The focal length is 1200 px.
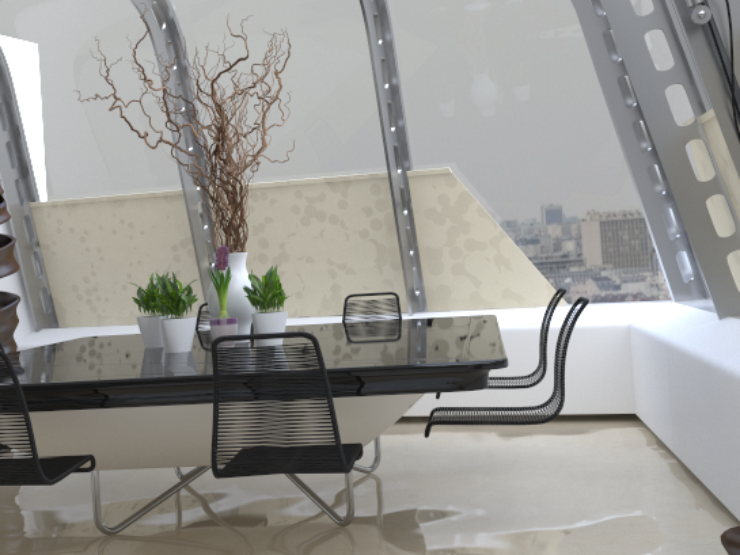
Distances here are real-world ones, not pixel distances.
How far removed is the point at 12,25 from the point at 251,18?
1881mm

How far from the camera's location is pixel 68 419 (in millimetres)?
4626

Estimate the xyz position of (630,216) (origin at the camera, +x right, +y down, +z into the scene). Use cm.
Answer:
(173, -41, 800)

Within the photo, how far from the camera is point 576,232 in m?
8.15

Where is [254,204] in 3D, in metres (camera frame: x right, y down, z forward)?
(-0.84, -0.53, 8.72)

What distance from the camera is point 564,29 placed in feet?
25.4

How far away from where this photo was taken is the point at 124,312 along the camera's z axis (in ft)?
30.7

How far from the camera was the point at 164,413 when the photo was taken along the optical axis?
4577 mm

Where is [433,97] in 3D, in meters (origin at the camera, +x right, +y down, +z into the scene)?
(0.43, -1.23, 8.15)

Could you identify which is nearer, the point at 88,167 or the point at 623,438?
the point at 623,438

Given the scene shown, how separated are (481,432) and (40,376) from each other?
3.69 metres

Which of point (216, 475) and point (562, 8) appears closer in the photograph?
point (216, 475)

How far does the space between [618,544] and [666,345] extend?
1.82m

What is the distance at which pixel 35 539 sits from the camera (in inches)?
205

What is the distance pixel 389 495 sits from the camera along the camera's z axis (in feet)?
18.8

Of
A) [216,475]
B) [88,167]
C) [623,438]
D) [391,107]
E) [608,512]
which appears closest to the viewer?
[216,475]

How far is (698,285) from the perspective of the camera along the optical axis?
7962 millimetres

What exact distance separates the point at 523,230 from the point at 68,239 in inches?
140

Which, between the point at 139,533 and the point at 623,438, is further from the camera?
the point at 623,438

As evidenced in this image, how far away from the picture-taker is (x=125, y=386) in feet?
13.7

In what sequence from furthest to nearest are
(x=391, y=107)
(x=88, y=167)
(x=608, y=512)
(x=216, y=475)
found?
(x=88, y=167)
(x=391, y=107)
(x=608, y=512)
(x=216, y=475)

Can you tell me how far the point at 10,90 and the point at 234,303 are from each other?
169 inches

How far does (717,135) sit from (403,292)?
129 inches
